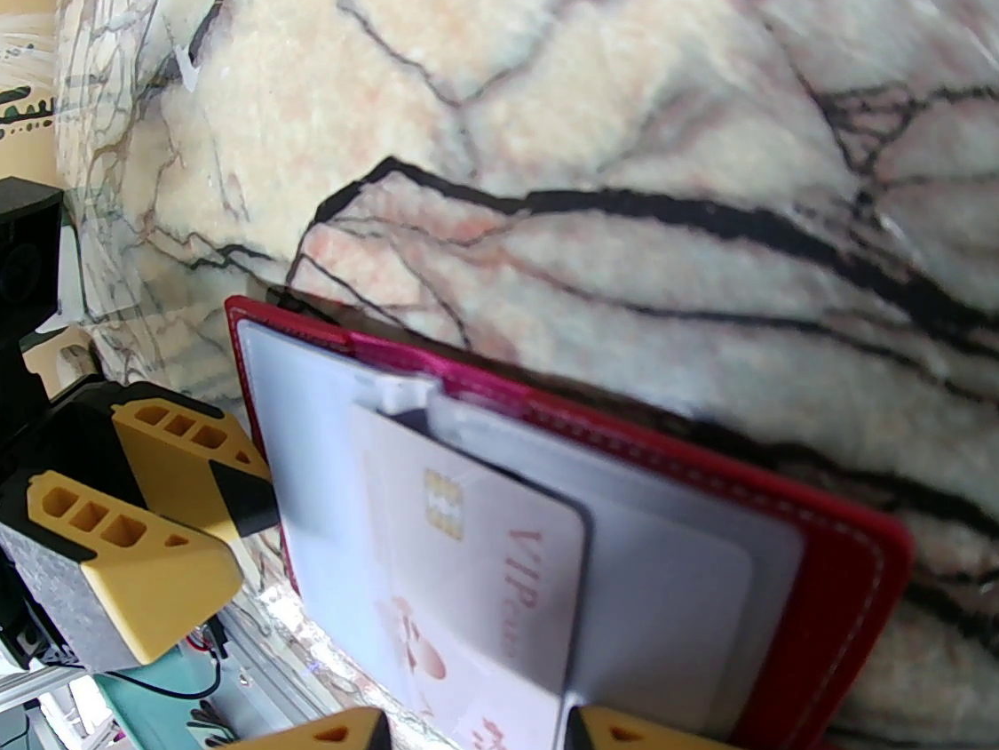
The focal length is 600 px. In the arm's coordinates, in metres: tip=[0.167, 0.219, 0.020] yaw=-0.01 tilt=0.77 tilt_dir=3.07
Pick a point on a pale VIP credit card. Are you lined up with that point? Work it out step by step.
Pale VIP credit card: pixel (481, 557)
Going straight down, the gripper lands at: (534, 656)
Offset right in the picture ≈ -0.013 m
Offset up in the picture ≈ 0.015 m
Picture right, in the arm's axes = (cos(yaw), sin(yaw)) = (cos(-0.01), sin(-0.01)) = (1.000, -0.010)
Picture up, in the arm's axes = (-sin(yaw), cos(yaw)) = (0.010, 1.000)
Move = offset right × picture right + offset up × picture up = -0.013 × (1.000, -0.010) + 0.015 × (0.010, 1.000) = (-0.013, 0.015) m
New position = tip + move = (0.167, 0.219) + (-0.013, 0.015) = (0.154, 0.234) m
Distance to move = √((-0.013)² + 0.015²) = 0.01985 m
Lined up (within 0.02 m)? 0.01985 < 0.02, so yes
